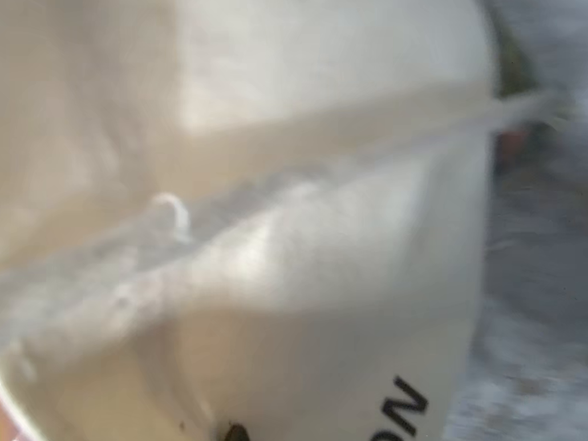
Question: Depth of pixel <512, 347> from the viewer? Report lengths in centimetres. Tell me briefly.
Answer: About 19.8 centimeters.

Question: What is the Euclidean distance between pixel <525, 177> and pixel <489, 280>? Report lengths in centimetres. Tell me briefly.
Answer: About 5.0 centimeters apart.

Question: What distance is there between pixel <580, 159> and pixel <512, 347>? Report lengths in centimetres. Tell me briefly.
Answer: 8.7 centimeters

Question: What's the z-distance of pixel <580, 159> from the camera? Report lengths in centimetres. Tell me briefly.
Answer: 20.9 centimeters or so.

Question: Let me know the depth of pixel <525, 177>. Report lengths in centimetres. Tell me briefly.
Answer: Somewhere near 21.3 centimeters.

